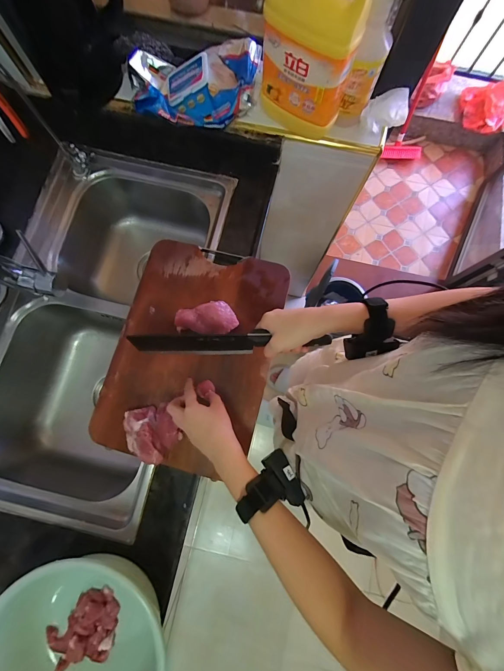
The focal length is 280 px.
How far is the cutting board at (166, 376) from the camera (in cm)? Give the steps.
Edge pixels: (253, 257), (186, 472)
Real size ≈ 40.7 cm
Size in pixels = √((253 - 186)² + (472 - 257)²) = 225 px
Depth = focal length · real size / size in pixels = 280 · 40.7 / 225 = 50.6 cm
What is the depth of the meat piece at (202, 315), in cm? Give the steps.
Edge pixels: (174, 321), (238, 322)
Real size ≈ 11.6 cm
Size in pixels = √((238 - 174)² + (322 - 321)²) = 64 px
Depth = focal length · real size / size in pixels = 280 · 11.6 / 64 = 50.8 cm
